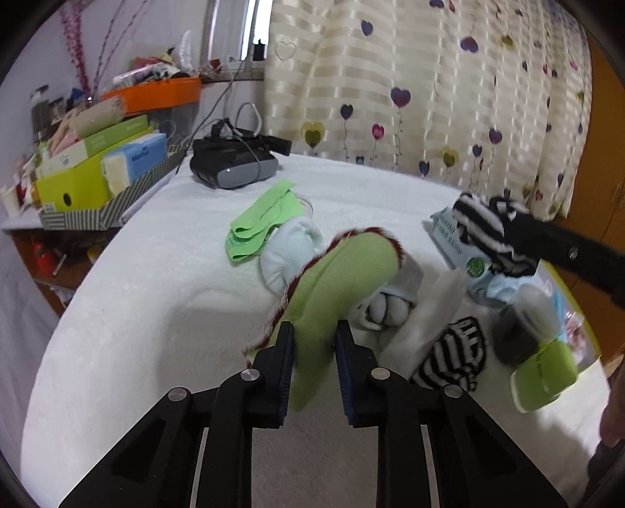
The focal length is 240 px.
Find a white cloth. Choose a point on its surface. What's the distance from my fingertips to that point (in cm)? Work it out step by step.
Where the fingertips would meet: at (311, 328), depth ≈ 13.1 cm
White cloth: at (293, 244), depth ≈ 18.2 cm
Ahead = object depth − fingertip depth = 18.2 − 13.1 = 5.1 cm
Right of the fingertips ≈ -1.3 cm
Down from the fingertips ≈ -5.1 cm
Total distance = √(ahead² + right² + down²) = √(5.1² + (-1.3)² + (-5.1)²) = 7.3 cm
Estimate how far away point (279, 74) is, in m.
0.420
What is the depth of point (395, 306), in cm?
16.8
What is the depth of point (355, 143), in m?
0.613
